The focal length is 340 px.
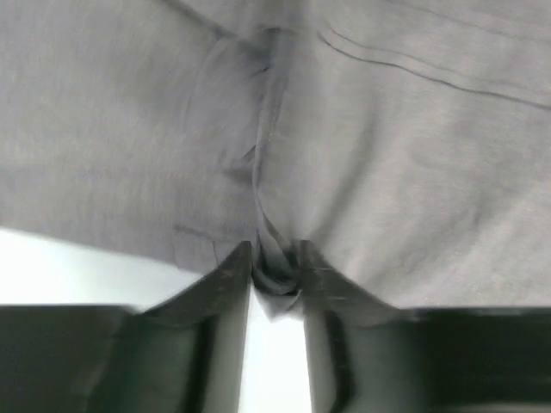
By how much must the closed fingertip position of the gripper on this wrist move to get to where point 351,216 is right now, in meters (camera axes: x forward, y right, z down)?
(0.024, 0.041, -0.012)

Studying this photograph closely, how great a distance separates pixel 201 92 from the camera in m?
0.17

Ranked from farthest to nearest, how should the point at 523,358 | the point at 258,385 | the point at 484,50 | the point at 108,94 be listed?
the point at 258,385 → the point at 108,94 → the point at 484,50 → the point at 523,358

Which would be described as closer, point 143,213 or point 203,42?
point 203,42

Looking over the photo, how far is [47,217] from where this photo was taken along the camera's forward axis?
0.20 meters

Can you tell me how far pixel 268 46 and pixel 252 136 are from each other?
0.138ft

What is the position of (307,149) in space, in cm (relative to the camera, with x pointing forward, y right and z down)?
(16.2, 1.5, -2.7)

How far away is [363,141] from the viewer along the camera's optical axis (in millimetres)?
163

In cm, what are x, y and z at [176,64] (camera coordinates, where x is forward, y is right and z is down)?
(16.8, -5.1, -7.0)

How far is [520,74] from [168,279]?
213mm

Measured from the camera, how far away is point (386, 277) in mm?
184

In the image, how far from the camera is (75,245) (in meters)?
0.20

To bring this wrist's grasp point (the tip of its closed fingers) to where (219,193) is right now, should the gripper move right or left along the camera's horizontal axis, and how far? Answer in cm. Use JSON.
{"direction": "left", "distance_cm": 3.0}

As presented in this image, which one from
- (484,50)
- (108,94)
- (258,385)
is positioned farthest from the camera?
(258,385)

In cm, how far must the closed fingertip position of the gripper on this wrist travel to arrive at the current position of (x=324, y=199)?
3.8

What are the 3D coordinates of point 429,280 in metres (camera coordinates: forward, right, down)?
(0.183, 0.084, 0.042)

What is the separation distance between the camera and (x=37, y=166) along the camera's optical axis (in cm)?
19.5

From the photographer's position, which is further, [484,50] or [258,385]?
[258,385]

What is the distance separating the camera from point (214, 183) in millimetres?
181

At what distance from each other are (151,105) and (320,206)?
10.4 centimetres

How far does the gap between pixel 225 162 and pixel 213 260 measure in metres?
0.06

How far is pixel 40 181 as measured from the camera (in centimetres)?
19.7

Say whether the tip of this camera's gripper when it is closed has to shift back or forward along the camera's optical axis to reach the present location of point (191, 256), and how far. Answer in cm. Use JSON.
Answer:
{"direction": "forward", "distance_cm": 4.9}

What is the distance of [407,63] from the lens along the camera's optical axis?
15.4 cm

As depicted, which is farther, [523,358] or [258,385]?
[258,385]

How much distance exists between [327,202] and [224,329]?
109 mm

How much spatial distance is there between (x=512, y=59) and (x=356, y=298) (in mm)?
141
